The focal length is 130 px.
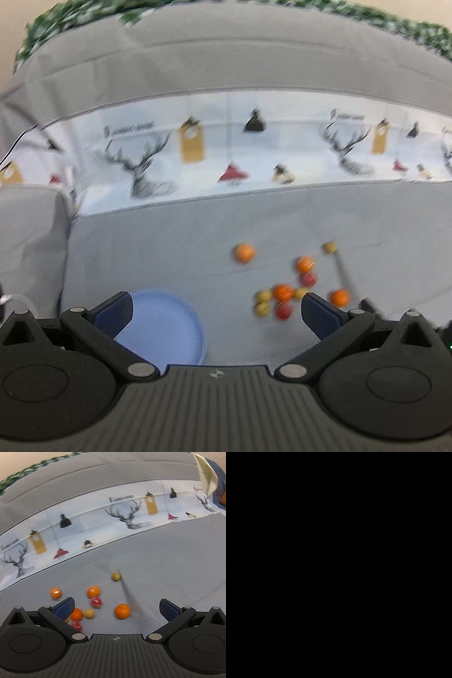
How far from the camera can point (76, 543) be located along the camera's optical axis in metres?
0.595

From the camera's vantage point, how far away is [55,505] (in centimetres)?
51.2

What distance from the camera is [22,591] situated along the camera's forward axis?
1.457 ft

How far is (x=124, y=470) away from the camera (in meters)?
0.522

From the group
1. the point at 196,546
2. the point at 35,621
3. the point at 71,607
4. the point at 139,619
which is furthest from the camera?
the point at 196,546

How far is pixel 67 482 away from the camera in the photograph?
48.5 centimetres

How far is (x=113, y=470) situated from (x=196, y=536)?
19.57 inches

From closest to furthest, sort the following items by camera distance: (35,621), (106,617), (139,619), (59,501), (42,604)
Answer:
(35,621)
(139,619)
(106,617)
(42,604)
(59,501)

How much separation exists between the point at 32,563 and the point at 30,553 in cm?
5.2

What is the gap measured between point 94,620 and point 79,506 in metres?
0.489

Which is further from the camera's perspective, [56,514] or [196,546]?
[56,514]

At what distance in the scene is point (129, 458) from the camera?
1.635 ft

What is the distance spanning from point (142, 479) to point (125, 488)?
4.48 inches

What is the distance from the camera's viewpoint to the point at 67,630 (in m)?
0.061

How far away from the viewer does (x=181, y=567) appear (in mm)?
378

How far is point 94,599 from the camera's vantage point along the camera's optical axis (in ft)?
1.092

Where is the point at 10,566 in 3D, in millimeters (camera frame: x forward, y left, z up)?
(543, 559, -5)

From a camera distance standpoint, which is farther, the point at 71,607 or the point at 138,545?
the point at 138,545

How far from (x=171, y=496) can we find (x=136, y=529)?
0.324 meters

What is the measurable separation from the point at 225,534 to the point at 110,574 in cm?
59.1

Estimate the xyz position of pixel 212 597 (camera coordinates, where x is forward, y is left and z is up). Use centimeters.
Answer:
(27.0, -27.2, -8.7)

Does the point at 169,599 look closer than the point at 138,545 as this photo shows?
Yes

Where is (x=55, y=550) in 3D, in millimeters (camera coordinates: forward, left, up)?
(585, 280, 70)
